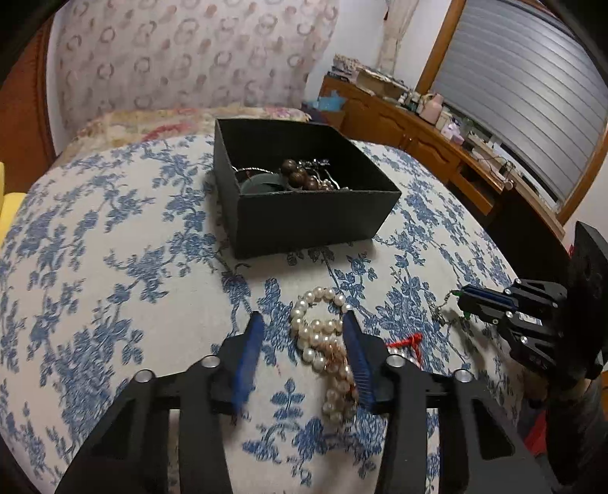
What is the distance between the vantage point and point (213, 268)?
15.1 cm

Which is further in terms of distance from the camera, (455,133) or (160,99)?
(160,99)

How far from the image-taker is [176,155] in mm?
224

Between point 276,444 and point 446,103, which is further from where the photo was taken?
point 446,103

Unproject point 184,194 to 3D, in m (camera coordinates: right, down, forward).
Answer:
(-0.109, -0.058, 0.188)

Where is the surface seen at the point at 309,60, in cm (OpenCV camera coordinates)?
(4.7, -173.4, 149.8)

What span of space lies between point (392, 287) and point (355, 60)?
7.890ft

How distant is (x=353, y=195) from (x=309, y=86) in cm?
224.7

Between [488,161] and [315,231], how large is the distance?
1.664 metres

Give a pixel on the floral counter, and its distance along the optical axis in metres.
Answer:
(114, 284), 0.119 metres

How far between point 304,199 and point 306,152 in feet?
0.442

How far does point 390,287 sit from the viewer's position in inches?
7.16

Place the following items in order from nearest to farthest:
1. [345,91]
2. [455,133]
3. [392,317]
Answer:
[392,317] < [455,133] < [345,91]

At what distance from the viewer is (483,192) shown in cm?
98.2

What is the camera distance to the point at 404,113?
1237 millimetres

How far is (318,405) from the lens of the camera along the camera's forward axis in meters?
0.113

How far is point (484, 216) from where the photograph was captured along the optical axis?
99.3 cm

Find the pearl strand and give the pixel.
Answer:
(322, 342)

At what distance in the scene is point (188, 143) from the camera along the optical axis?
0.245m
